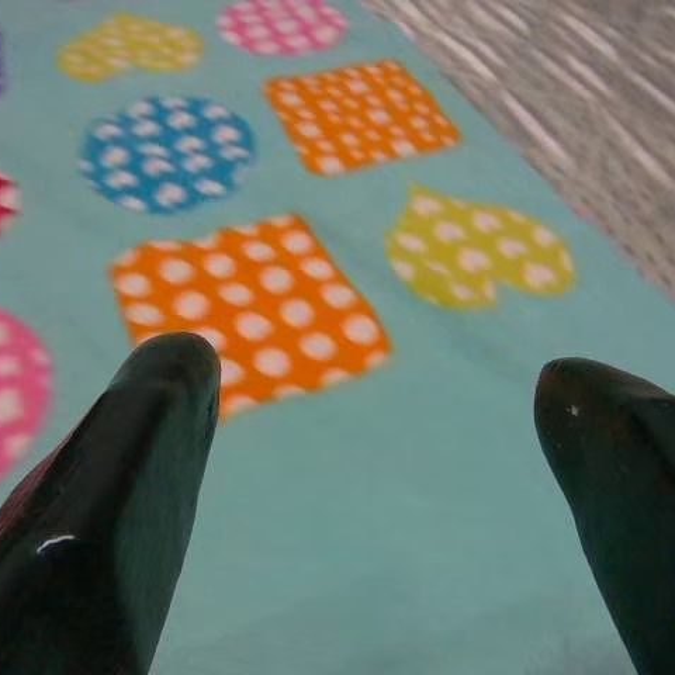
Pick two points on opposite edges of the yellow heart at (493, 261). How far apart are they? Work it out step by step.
Physical span ≈ 12.3 cm
Edges: (389, 234), (572, 282)
Apparent span = sqrt((572 - 389)^2 + (282 - 234)^2) = 189 px
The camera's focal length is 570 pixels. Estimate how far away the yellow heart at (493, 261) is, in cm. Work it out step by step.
Depth = focal length * physical span / apparent span = 570 * 12.3 / 189 = 37.1 cm
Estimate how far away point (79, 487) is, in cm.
6.1
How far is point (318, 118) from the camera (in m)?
0.457
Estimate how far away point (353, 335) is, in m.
0.323
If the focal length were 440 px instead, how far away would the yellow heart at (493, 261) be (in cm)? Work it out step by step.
Depth = focal length * physical span / apparent span = 440 * 12.3 / 189 = 28.6 cm
